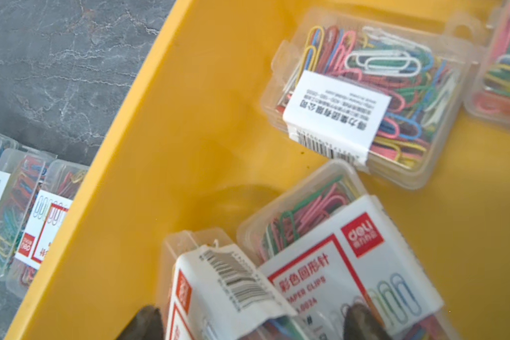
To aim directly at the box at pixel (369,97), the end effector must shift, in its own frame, up.
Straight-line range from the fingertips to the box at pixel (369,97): 7.9 centimeters.
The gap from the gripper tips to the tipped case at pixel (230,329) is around 0.8 centimeters.
